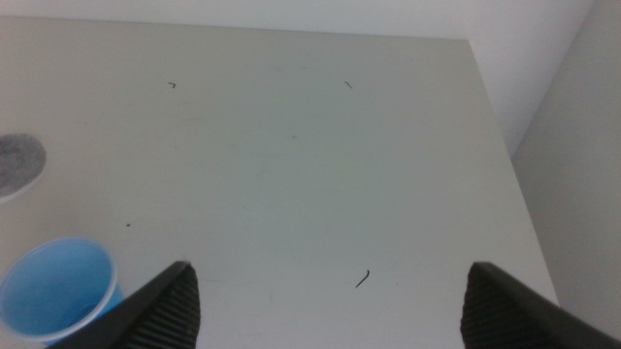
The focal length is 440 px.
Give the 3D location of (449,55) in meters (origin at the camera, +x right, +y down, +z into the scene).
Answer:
(0.182, -0.154, 0.575)

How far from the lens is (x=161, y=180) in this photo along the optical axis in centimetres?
42.1

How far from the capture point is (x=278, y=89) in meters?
0.513

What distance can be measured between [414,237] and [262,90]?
0.244 m

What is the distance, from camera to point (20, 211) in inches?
15.40

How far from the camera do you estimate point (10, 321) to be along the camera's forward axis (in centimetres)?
26.4

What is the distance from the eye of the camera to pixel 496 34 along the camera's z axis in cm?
59.7

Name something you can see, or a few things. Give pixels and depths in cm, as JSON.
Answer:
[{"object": "mat", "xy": [19, 161], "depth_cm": 42.3}, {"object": "cup", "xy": [58, 289], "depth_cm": 31.2}]

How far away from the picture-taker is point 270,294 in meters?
0.355

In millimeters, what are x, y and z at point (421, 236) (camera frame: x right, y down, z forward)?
(100, 56, 395)

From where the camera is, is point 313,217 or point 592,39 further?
point 592,39

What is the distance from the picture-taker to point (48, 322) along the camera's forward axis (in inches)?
11.98

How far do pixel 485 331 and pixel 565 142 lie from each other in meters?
0.595

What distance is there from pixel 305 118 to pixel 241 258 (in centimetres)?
18.0

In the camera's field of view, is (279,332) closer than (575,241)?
Yes

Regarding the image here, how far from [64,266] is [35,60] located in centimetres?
32.5

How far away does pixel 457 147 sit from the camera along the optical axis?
467mm

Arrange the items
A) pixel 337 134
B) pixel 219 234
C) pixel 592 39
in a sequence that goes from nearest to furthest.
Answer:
pixel 219 234 < pixel 337 134 < pixel 592 39
